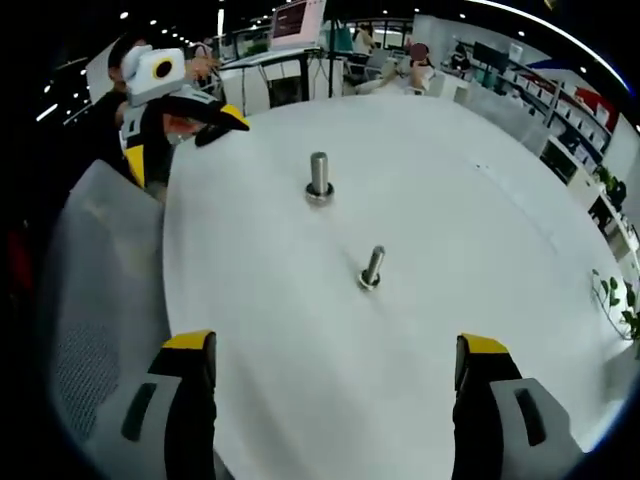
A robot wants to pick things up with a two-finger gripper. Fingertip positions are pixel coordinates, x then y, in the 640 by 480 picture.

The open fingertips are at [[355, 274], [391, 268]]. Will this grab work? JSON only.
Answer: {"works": true}

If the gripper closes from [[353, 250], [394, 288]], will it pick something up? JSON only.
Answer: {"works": true}

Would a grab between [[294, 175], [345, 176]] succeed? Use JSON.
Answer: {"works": true}

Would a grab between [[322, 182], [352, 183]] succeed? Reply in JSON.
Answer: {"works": false, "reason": "finger_hits_object"}

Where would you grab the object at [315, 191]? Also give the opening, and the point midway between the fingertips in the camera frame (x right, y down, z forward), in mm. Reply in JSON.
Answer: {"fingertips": [[306, 176], [332, 176]], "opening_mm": 31, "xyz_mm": [-10, -82, 248]}

